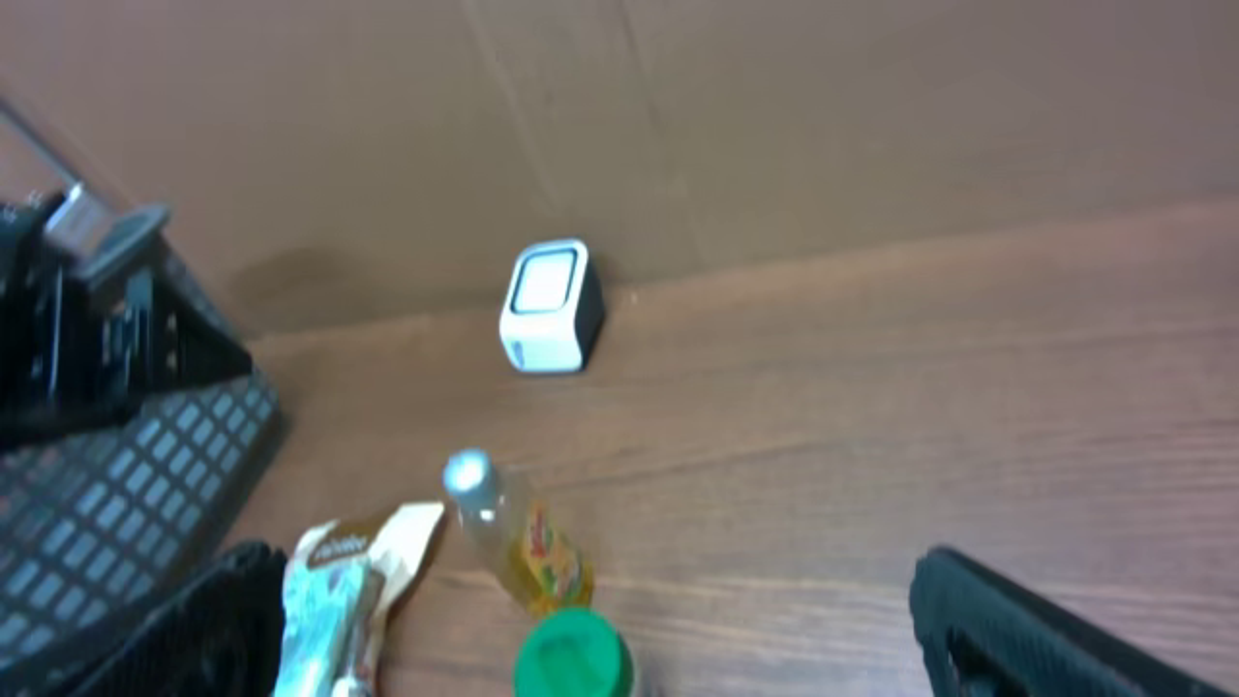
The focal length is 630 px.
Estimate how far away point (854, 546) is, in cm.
43.0
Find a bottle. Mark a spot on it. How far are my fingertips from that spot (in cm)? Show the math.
Where the fingertips would meet: at (612, 576), depth ≈ 9.5 cm
Bottle: at (539, 568), depth ≈ 41.5 cm
Ahead = object depth - fingertip depth = 41.5 - 9.5 = 32.0 cm
Right of the fingertips ≈ -4.9 cm
Down from the fingertips ≈ 11.2 cm
Straight-line distance = sqrt(ahead^2 + right^2 + down^2) = sqrt(32.0^2 + (-4.9)^2 + 11.2^2) = 34.3 cm
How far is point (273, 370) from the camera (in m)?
0.90
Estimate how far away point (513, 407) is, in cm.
65.9
